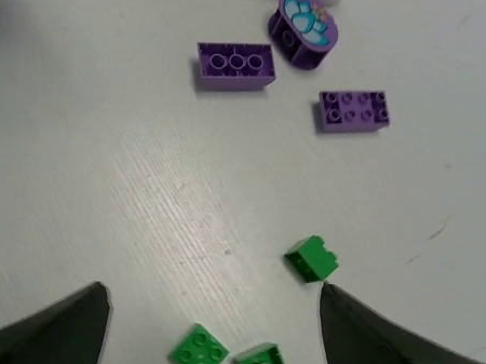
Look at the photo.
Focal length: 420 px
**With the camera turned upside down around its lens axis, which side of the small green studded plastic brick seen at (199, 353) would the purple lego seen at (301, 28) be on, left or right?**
left

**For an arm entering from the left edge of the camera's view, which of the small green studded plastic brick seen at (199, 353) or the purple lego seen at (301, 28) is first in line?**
the small green studded plastic brick

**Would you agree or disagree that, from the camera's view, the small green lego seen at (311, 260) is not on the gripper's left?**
agree

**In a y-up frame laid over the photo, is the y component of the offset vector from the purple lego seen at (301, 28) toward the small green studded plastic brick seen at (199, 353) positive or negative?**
negative

